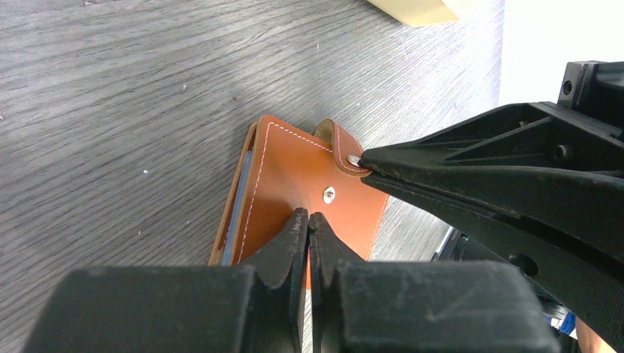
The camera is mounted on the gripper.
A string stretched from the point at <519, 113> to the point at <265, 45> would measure 11.9 cm.
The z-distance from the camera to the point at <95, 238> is 9.7 cm.
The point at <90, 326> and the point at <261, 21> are 13.2 cm apart.
